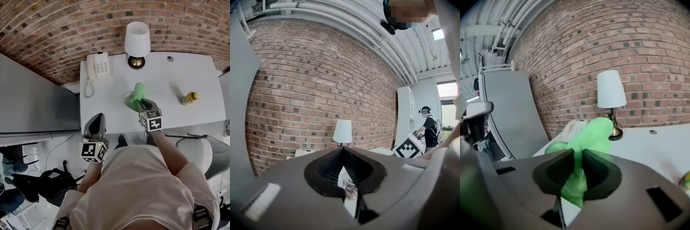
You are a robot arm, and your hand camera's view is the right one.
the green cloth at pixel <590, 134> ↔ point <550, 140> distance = 109 centimeters.
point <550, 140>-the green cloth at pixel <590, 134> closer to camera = The green cloth at pixel <590, 134>.
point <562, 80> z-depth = 56 centimeters.
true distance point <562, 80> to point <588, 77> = 24 centimeters.
